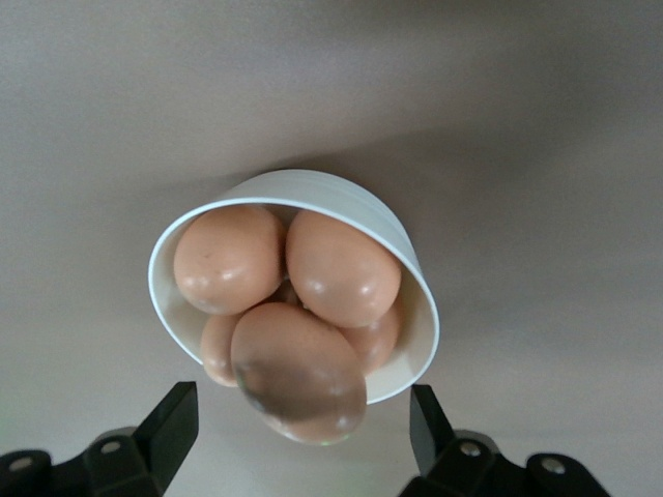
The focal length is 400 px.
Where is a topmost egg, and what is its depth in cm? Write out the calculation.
Pixel: (297, 371)
Endpoints: (243, 318), (353, 428)
Apparent size = sqrt((353 - 243)^2 + (428 - 318)^2) = 156 px
True size: about 6.1 cm
Distance from the camera = focal length * true size / apparent size = 400 * 6.1 / 156 = 15.6 cm
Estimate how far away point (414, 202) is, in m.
0.176
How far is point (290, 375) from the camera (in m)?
0.147
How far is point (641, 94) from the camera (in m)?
0.136
